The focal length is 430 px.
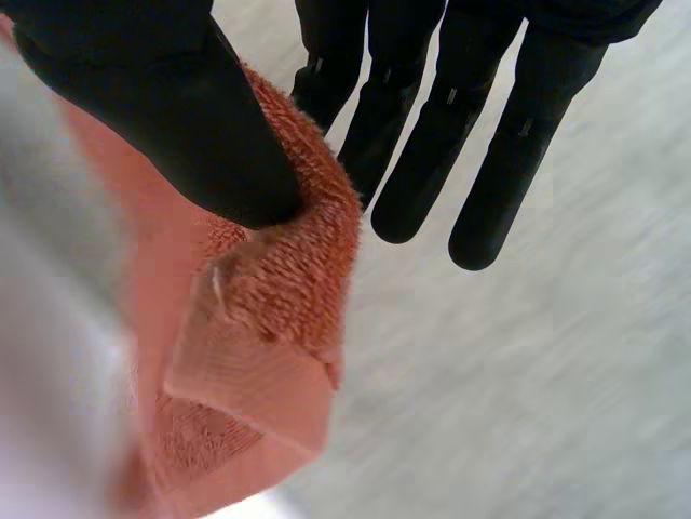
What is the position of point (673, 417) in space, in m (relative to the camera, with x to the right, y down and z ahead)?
(0.375, 0.183, 0.477)

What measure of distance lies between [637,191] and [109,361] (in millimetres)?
687

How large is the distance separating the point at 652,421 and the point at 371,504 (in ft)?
1.10

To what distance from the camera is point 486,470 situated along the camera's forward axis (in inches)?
19.31

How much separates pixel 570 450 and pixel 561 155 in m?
0.35

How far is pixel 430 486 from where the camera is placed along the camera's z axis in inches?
19.53

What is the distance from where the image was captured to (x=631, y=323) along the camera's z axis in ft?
1.62

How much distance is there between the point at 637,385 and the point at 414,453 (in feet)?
0.88

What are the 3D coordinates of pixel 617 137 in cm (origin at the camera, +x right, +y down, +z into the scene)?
(33.8, -14.5, 51.8)

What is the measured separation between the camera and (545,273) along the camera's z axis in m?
0.52

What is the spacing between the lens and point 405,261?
0.54 metres

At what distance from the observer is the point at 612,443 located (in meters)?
0.48

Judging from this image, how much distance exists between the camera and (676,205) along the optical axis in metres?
0.50

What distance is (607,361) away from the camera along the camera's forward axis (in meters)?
0.49

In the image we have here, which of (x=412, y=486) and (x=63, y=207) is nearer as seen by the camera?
(x=412, y=486)

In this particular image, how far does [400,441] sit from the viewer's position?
0.51 metres

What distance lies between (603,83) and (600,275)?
0.24 metres

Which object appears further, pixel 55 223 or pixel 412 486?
pixel 55 223

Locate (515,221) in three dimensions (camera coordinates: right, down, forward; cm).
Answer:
(21.8, -4.4, 53.1)

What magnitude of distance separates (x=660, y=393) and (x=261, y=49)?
0.67 meters
